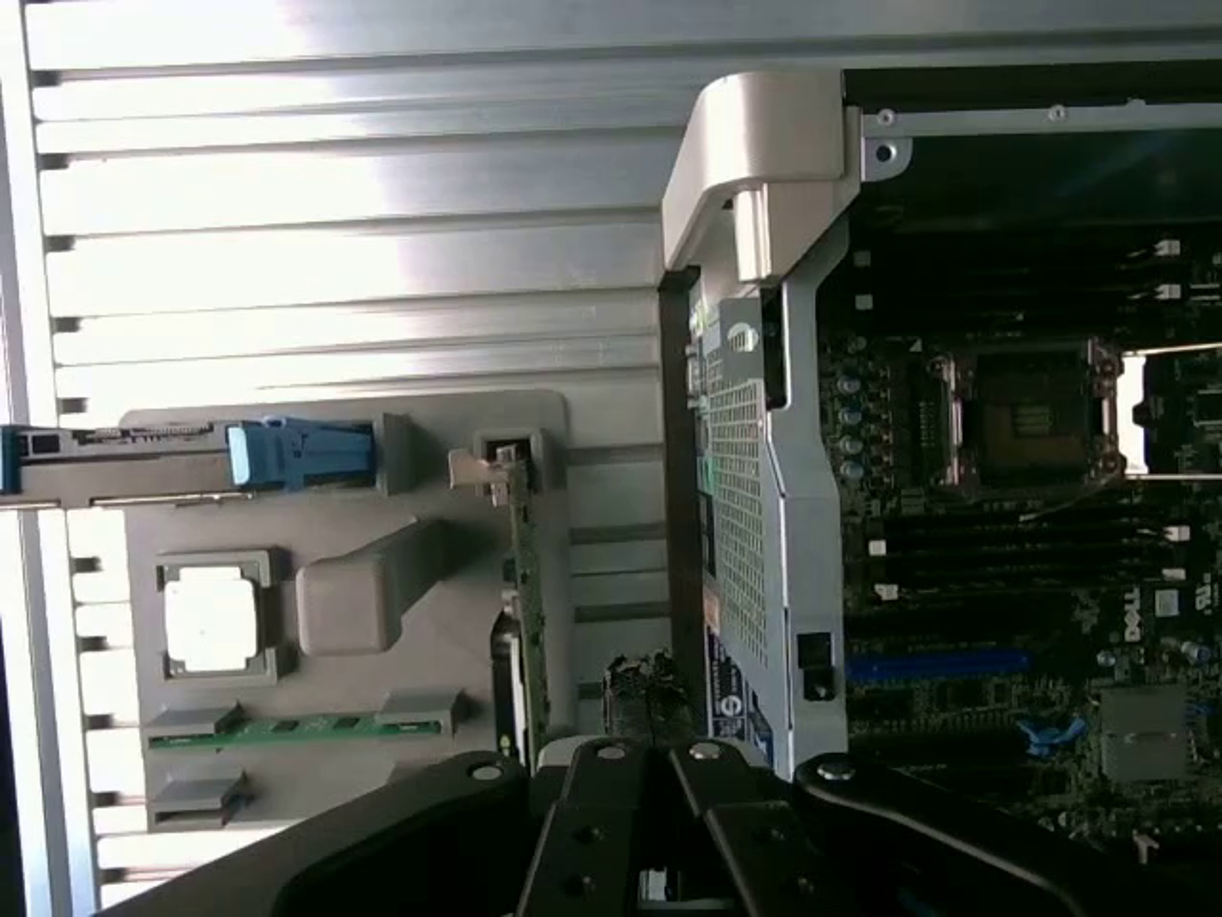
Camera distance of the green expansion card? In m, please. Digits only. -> 0.356
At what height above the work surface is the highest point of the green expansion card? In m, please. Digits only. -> 0.029
